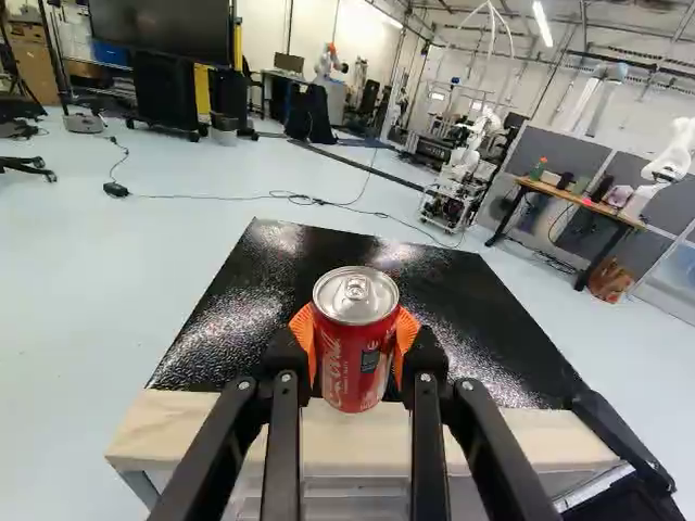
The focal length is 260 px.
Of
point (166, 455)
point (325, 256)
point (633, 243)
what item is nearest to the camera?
point (166, 455)

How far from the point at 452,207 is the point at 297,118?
12.707 ft

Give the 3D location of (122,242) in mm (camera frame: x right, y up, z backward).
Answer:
(-1404, 178, -1529)

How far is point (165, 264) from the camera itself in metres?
1.467

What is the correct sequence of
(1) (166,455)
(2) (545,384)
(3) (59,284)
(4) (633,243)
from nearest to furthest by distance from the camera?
(1) (166,455) → (2) (545,384) → (3) (59,284) → (4) (633,243)

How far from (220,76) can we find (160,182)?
7.454 ft

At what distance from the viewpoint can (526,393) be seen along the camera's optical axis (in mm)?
290

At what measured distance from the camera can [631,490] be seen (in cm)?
23.3

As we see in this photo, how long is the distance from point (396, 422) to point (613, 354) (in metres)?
2.323

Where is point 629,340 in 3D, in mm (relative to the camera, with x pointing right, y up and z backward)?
(2076, -519, -1942)

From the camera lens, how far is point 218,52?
274.4 cm

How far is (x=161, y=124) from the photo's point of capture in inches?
132.24

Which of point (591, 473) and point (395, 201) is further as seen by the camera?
point (395, 201)

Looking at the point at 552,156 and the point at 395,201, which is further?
the point at 395,201

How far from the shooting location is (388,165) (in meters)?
4.950

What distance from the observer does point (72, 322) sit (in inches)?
41.30

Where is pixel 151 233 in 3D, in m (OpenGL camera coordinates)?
(-1.333, 0.248, -1.666)

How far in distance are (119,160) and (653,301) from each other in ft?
18.093

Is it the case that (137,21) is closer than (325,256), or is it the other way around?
(325,256)

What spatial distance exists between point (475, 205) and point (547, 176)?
0.709 metres

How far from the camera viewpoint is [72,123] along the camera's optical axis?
9.162 feet

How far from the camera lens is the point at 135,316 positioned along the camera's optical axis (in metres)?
1.147

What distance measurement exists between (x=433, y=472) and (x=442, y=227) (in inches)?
115.77
